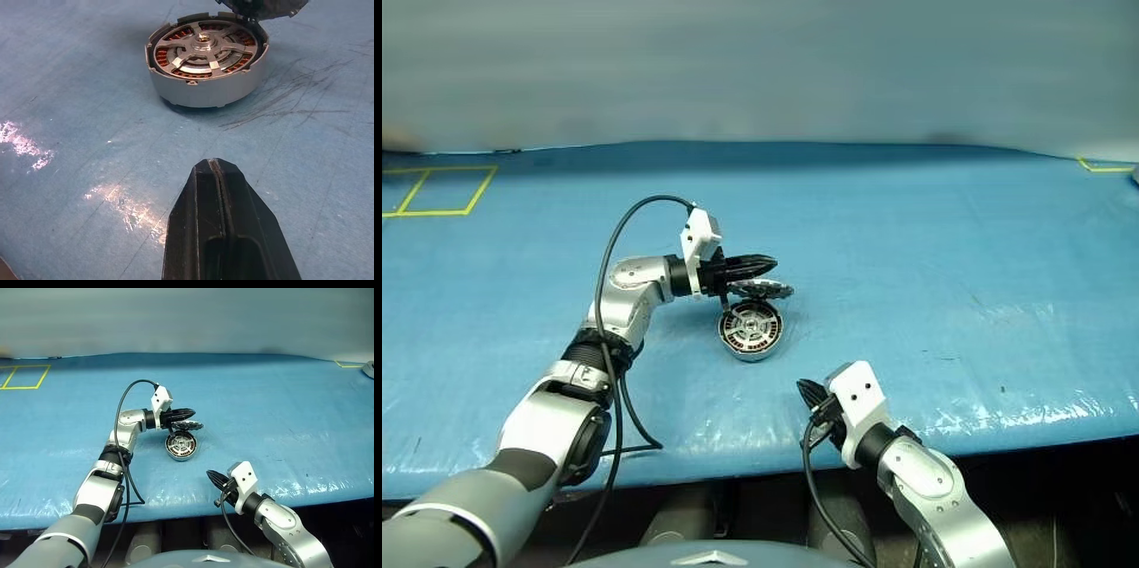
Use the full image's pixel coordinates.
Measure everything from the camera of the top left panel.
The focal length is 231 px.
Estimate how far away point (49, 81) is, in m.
0.229
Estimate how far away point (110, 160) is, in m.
0.163
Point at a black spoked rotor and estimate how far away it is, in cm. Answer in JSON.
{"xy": [204, 51], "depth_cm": 16.6}
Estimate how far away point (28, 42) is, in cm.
28.3
